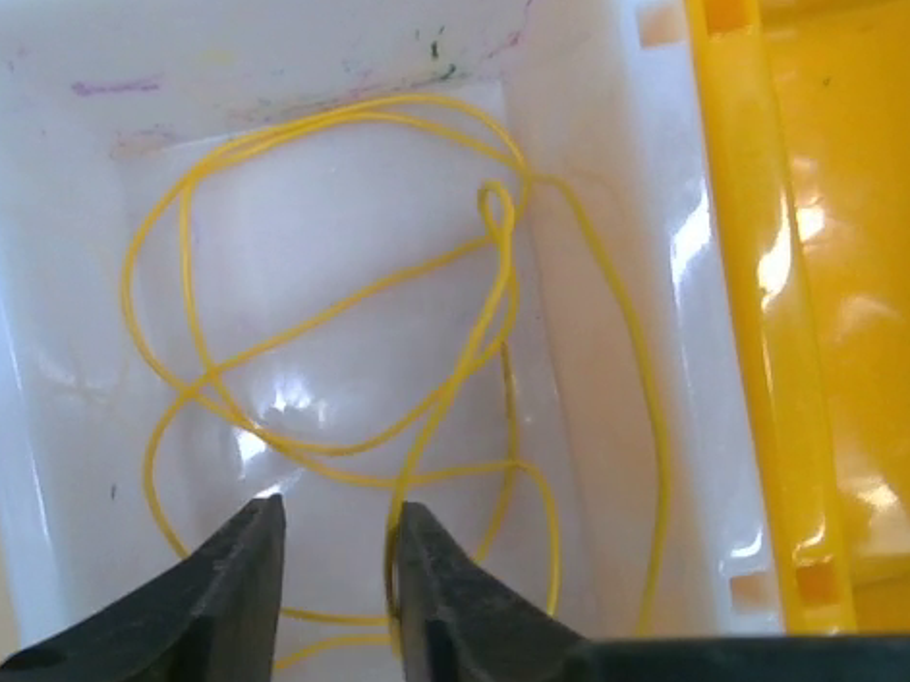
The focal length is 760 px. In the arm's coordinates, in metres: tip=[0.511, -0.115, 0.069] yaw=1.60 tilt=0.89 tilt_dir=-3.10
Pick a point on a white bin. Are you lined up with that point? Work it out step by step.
White bin: pixel (66, 84)
Spot straight below the gripper: (347, 495)
Error right in the picture ≈ -0.050 m
Error up in the picture ≈ 0.081 m
Picture right, in the arm's axes = (cos(yaw), sin(yaw)) = (cos(1.60), sin(1.60)) = (-0.029, 1.000)
Picture up, in the arm's axes = (-sin(yaw), cos(yaw)) = (-1.000, -0.029)
Move = error right × picture right + error up × picture up = -0.050 × (-0.029, 1.000) + 0.081 × (-1.000, -0.029) = (-0.080, -0.052) m
Goal = tip + move = (0.511, -0.115) + (-0.080, -0.052) = (0.431, -0.167) m
Distance to move = √((-0.080)² + (-0.052)²) = 0.095 m
Lined up (within 0.02 m)? 0.095 ≥ 0.02, so no
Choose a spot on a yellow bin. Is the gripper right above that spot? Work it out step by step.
Yellow bin: pixel (835, 62)
Spot straight below the gripper: (347, 495)
Error right in the picture ≈ 0.122 m
Error up in the picture ≈ 0.106 m
Picture right, in the arm's axes = (cos(yaw), sin(yaw)) = (cos(1.60), sin(1.60)) = (-0.029, 1.000)
Picture up, in the arm's axes = (-sin(yaw), cos(yaw)) = (-1.000, -0.029)
Move = error right × picture right + error up × picture up = 0.122 × (-0.029, 1.000) + 0.106 × (-1.000, -0.029) = (-0.110, 0.119) m
Goal = tip + move = (0.511, -0.115) + (-0.110, 0.119) = (0.401, 0.004) m
Distance to move = √((-0.110)² + 0.119²) = 0.162 m
Lined up (within 0.02 m)? 0.162 ≥ 0.02, so no
